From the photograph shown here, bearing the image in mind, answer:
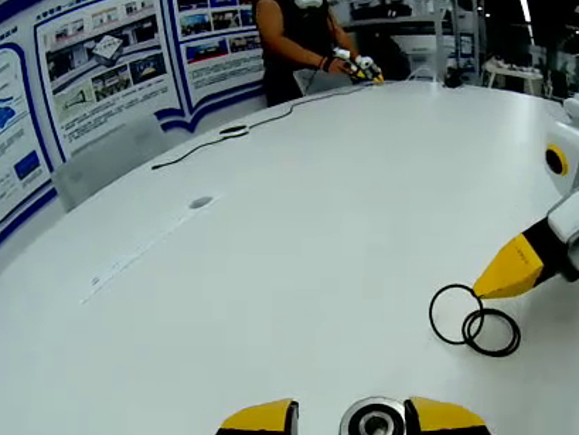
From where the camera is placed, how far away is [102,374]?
224mm

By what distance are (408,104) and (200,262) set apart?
0.848 m

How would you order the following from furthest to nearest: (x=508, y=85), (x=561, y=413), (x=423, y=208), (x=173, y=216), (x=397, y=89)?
(x=508, y=85)
(x=397, y=89)
(x=173, y=216)
(x=423, y=208)
(x=561, y=413)

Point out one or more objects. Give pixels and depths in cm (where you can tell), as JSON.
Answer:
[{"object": "person", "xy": [303, 30], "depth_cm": 134.4}, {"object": "cable", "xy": [247, 128]}]

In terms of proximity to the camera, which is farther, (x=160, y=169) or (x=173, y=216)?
(x=160, y=169)

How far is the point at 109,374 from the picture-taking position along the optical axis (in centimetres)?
22.3

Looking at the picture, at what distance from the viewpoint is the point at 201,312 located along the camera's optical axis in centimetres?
27.0

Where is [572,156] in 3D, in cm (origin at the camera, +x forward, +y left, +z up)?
(14.4, -20.2, 5.7)

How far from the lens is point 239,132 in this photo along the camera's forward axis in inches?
34.61

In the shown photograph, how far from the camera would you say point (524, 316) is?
0.174 metres

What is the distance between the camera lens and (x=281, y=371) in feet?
0.643

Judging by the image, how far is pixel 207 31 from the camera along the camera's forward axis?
1996 mm

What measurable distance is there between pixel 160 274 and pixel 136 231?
0.172 metres

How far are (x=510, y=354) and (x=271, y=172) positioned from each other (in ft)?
1.519

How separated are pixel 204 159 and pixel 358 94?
2.559 ft

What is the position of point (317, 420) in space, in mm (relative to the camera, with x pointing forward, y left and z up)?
(158, -13, -127)

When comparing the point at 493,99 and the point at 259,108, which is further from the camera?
the point at 259,108

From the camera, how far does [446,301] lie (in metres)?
0.212
